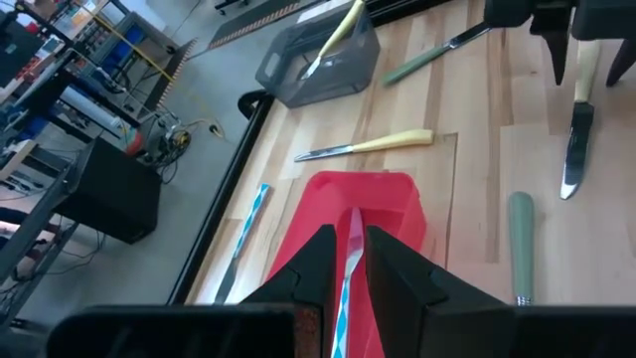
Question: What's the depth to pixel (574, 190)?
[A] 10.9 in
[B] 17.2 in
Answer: A

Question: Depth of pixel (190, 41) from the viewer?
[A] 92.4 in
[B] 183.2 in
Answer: B

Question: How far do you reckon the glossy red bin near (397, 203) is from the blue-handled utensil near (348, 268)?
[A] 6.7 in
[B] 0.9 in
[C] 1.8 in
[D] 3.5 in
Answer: D

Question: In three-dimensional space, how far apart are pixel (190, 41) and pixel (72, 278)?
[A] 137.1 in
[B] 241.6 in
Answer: A

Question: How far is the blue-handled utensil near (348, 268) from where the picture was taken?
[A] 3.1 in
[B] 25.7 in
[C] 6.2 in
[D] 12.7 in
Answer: D

